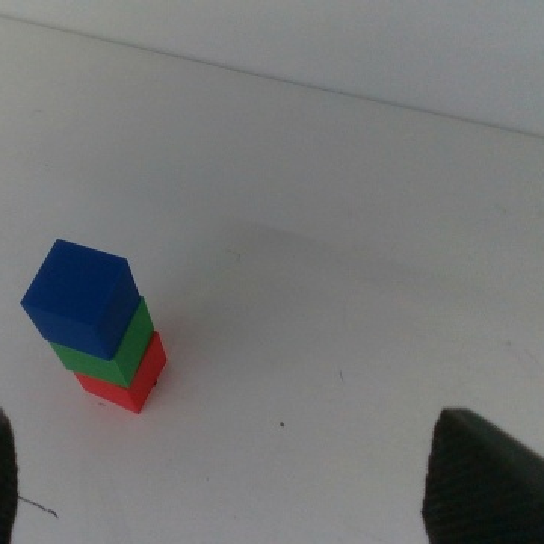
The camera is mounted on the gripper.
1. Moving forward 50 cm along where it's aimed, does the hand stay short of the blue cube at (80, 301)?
No
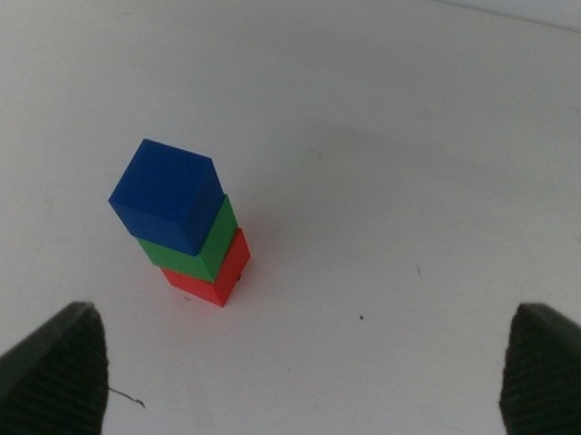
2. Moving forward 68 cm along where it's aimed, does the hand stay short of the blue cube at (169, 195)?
No
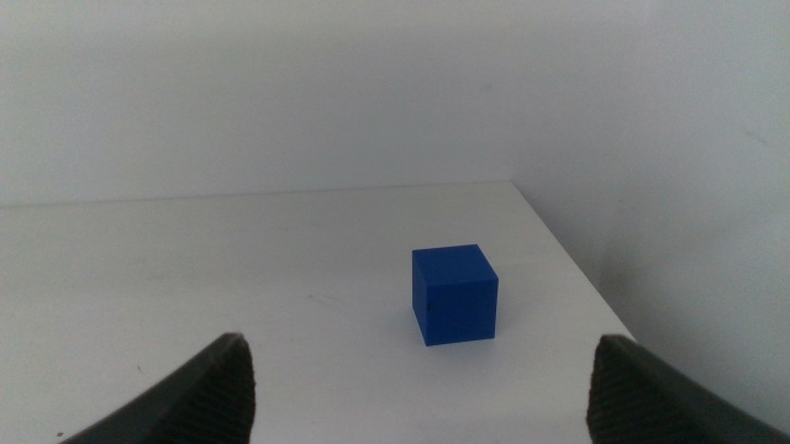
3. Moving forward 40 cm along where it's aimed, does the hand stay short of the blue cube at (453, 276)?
No
